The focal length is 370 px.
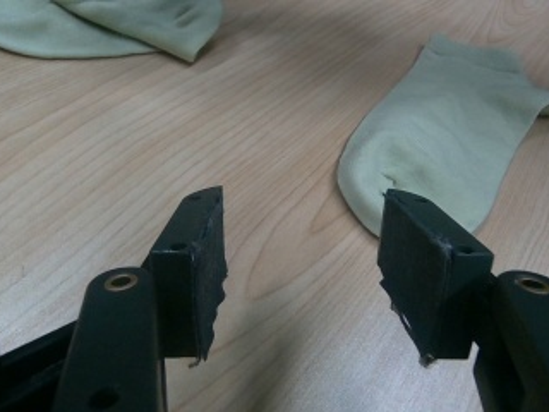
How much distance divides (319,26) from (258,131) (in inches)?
4.57

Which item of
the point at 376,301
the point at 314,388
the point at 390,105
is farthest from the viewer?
the point at 390,105

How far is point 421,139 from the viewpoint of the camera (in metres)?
0.181

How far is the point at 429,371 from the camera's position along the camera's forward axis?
0.421ft

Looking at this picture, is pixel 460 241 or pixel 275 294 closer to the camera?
pixel 460 241

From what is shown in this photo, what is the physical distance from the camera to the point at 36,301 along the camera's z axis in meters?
0.118

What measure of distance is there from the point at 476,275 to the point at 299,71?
0.172 metres

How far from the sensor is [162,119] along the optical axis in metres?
0.174

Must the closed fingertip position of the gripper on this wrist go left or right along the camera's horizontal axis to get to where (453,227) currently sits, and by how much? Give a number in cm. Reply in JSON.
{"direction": "right", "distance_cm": 3.1}

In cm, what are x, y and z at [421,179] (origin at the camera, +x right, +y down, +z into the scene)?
(6.8, -1.2, 17.2)

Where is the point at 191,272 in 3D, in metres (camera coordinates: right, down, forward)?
(-0.016, 0.013, 0.072)

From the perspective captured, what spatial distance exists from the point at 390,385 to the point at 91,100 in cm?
17.3

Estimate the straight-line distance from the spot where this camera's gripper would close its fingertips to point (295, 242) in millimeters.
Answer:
36

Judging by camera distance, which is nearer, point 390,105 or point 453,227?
point 453,227

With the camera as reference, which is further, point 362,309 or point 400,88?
point 400,88

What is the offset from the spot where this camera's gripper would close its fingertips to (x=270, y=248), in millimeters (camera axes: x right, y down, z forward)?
(-10, 9, 32)

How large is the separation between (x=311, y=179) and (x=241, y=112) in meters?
0.051

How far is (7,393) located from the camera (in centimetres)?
5.8

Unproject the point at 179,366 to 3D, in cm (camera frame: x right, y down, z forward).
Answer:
(-3.0, 5.0, 11.5)

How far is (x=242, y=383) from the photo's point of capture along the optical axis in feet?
0.379

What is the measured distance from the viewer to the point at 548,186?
0.197m

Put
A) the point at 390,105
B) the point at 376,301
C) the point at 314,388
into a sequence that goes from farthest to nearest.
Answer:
the point at 390,105
the point at 376,301
the point at 314,388

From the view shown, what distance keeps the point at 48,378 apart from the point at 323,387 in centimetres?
8.4

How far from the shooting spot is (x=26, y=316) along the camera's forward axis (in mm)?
115

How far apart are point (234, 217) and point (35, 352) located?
3.68 inches

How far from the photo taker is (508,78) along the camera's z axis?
0.250m

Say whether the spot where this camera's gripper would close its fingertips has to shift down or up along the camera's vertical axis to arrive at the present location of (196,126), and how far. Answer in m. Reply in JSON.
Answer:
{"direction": "up", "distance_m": 0.045}
